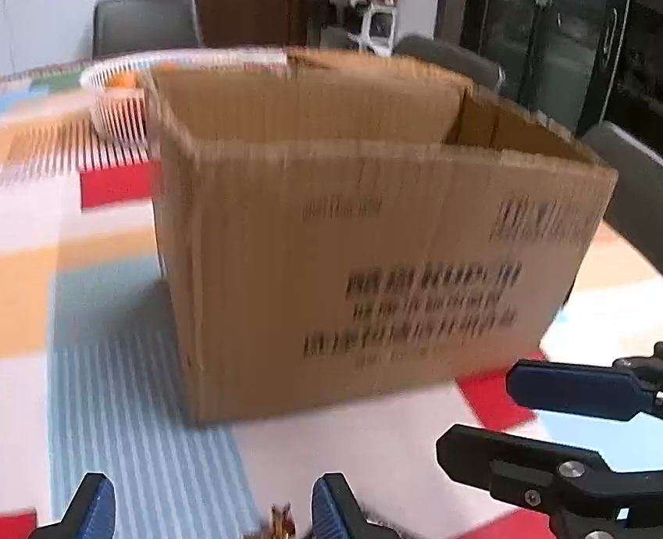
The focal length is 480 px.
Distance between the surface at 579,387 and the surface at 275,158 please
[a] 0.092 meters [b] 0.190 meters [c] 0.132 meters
[c] 0.132 meters
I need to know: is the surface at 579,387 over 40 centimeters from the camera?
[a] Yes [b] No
[b] No
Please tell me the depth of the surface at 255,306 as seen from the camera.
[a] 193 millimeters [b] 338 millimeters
[a] 193 millimeters
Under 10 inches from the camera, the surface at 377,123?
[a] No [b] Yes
[a] No
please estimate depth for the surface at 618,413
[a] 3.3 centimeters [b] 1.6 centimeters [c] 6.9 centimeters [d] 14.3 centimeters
[d] 14.3 centimeters
